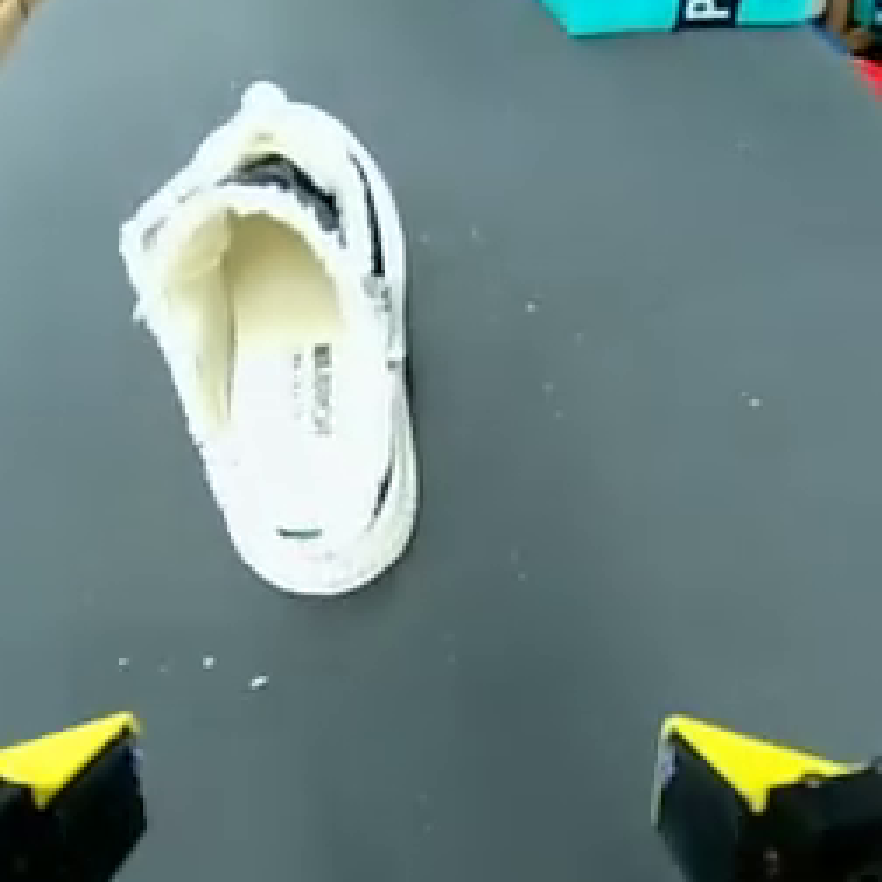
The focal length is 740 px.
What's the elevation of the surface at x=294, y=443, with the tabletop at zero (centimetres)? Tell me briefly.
Measured up from the tabletop, the surface at x=294, y=443 is at 3.1 centimeters.
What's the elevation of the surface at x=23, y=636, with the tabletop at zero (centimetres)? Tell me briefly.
Measured up from the tabletop, the surface at x=23, y=636 is at 0.0 centimeters.
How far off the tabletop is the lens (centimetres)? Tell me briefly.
The lens's height over the tabletop is 28.0 centimeters.
